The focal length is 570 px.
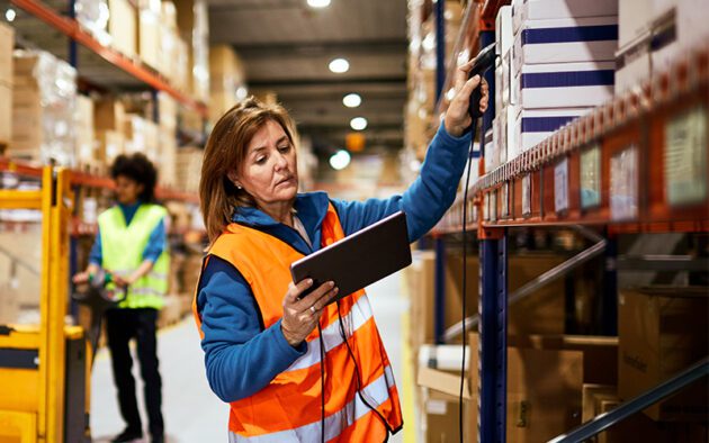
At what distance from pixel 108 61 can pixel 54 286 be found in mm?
4338

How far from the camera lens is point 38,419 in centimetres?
254

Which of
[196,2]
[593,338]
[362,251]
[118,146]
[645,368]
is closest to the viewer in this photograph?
[362,251]

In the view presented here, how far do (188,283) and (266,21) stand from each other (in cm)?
520

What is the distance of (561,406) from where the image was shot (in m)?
2.12

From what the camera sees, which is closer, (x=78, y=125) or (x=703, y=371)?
(x=703, y=371)

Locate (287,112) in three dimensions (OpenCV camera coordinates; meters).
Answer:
(-0.21, -0.34, 1.81)

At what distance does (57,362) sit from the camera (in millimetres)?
2566

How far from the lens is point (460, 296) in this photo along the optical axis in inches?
161

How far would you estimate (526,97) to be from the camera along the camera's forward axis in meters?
1.37

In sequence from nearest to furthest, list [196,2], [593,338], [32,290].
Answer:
[593,338]
[32,290]
[196,2]

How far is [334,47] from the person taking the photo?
40.5ft

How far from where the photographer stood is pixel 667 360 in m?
1.84

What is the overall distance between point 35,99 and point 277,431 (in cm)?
432

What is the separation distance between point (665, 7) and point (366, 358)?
45.2 inches

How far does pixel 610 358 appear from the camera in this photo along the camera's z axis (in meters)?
2.68

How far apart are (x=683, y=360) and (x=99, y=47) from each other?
19.3 feet

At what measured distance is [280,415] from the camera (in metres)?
1.55

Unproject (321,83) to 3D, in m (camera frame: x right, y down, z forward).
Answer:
(-0.88, -3.66, 15.25)

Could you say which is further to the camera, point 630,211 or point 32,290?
point 32,290

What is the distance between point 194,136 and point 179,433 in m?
6.63

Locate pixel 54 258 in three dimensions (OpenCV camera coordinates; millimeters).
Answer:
(-1310, 160, 2506)

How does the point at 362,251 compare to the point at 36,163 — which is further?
the point at 36,163
